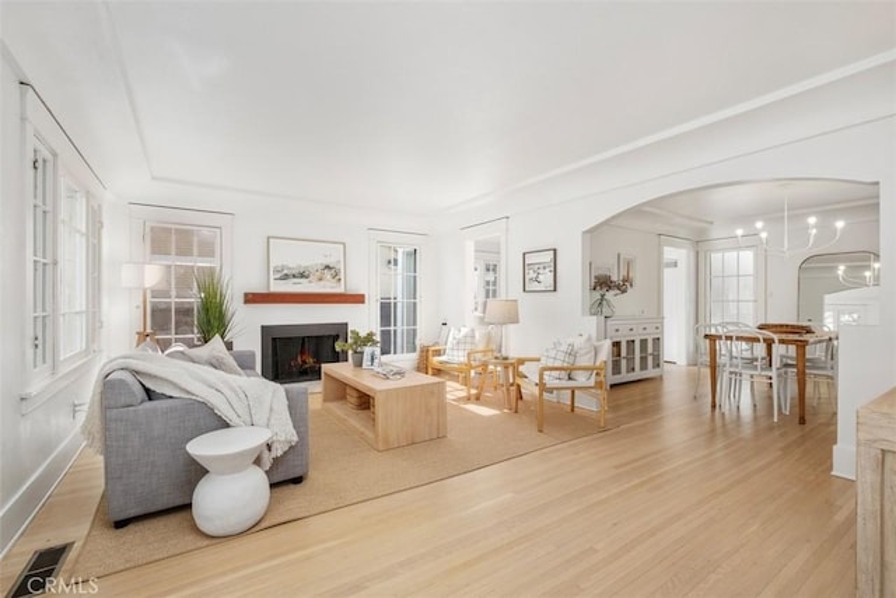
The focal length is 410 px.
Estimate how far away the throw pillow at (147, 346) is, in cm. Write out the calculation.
Endpoints: (136, 346), (162, 351)
Actual size ≈ 20.7 cm
Size in the image = sqrt((162 - 136)^2 + (351 - 346)^2) = 26 px
Depth = focal length * actual size / size in the image = 410 * 20.7 / 26 = 326.4 cm
